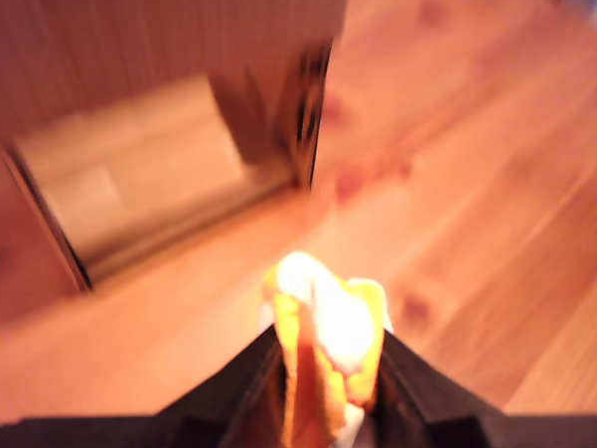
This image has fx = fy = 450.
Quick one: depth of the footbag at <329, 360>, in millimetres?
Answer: The camera is 91 millimetres from the footbag at <329, 360>.
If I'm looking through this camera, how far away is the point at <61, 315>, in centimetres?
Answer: Roughly 23.4 centimetres from the viewpoint.
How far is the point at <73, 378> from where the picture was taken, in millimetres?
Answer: Its depth is about 216 millimetres.
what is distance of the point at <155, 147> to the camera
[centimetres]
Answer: It's roughly 25.9 centimetres from the lens.
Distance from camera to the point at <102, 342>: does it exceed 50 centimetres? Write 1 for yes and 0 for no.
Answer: 0
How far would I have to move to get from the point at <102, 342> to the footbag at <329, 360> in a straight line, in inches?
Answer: My estimate is 6.9 inches.
